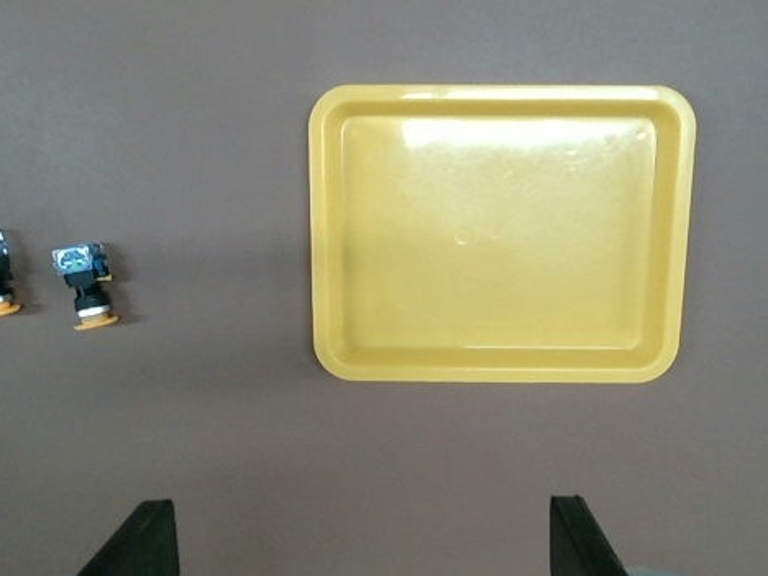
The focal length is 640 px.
Question: How far should the hand move laterally to line up with the yellow tray @ (498, 227)?
Answer: right 3.9 inches

Question: Along the approach vector, what's the offset from the TCP to the yellow tray @ (498, 227)?
Answer: 16.9 inches

